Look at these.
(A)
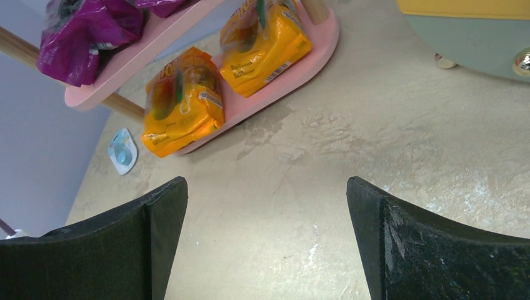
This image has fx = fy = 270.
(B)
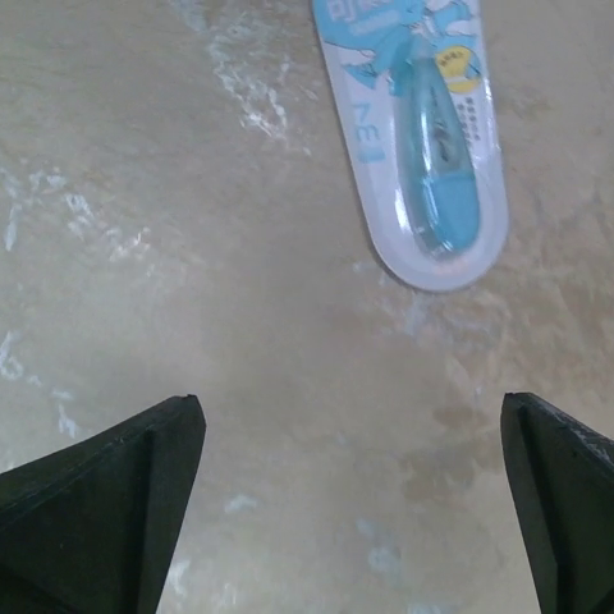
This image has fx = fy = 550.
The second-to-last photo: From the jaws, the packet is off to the left as seen in the photo.
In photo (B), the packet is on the right.
